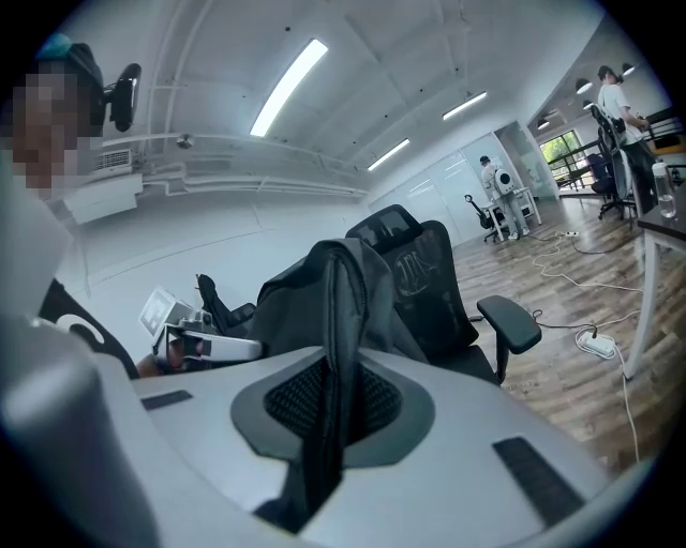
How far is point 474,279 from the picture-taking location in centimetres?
206.0

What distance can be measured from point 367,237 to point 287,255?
92.53 inches

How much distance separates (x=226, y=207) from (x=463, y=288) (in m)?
3.899

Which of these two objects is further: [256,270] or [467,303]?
[256,270]

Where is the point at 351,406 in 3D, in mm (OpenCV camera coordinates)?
(5, 90, 89)

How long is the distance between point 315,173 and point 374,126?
1.967 meters

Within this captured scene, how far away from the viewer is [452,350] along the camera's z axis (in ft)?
2.016

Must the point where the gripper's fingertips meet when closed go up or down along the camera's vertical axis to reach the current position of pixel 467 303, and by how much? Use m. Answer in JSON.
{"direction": "down", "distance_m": 0.352}

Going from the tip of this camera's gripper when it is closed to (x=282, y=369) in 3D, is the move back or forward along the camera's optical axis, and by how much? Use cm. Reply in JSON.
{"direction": "back", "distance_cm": 3.7}

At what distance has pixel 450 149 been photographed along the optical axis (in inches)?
130.27

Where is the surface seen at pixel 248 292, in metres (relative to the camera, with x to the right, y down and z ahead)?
(-1.388, 0.323, 2.154)

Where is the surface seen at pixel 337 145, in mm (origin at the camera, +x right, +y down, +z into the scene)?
(-162, -3170, 3490)

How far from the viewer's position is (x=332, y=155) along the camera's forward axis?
3843mm

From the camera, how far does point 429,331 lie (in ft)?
2.151

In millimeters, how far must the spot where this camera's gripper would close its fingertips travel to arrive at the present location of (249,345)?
121

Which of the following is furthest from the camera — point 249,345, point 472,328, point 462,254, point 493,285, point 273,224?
point 462,254

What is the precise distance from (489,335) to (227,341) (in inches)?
67.55

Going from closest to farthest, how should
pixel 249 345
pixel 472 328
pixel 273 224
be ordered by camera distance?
pixel 249 345 < pixel 472 328 < pixel 273 224

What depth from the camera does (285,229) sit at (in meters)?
2.946

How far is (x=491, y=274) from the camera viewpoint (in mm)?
1865

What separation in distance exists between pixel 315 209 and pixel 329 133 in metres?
1.806

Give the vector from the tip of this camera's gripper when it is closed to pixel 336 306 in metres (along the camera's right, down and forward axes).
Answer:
(0.002, -0.030, -0.005)

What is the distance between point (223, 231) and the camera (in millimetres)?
2115

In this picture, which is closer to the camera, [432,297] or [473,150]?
[432,297]

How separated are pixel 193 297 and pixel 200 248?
682 mm

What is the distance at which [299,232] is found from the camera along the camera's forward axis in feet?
10.358

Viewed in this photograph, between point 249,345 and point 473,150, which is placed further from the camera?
point 473,150
